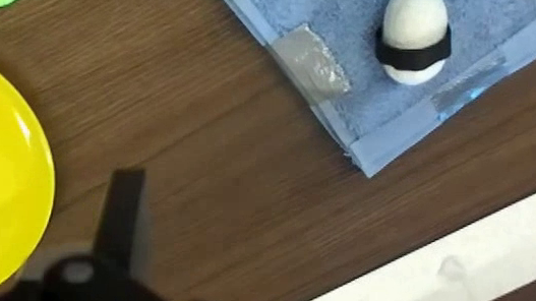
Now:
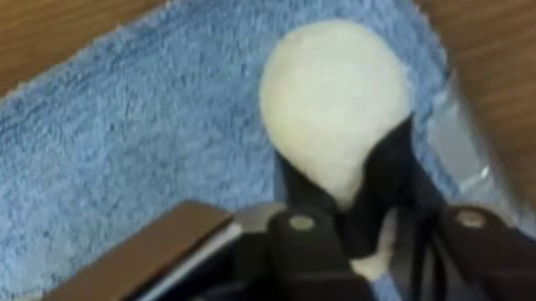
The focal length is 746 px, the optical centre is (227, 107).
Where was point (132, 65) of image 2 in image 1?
out of view
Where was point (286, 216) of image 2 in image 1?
on the gripper
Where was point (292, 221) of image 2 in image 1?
on the gripper
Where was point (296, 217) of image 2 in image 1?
on the gripper
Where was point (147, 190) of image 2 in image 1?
out of view
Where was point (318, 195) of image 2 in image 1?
on the gripper
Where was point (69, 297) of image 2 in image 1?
on the gripper
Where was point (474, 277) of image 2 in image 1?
on the gripper
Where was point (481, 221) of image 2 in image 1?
on the gripper
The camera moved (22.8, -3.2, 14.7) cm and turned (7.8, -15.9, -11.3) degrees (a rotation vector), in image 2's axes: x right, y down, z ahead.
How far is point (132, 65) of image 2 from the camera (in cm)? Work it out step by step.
Same point in image 1: out of view, so can't triangulate
Depth: about 22.7 cm
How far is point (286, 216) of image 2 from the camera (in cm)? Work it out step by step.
Same point in image 1: it moves with the camera, so can't triangulate
Depth: about 13.1 cm
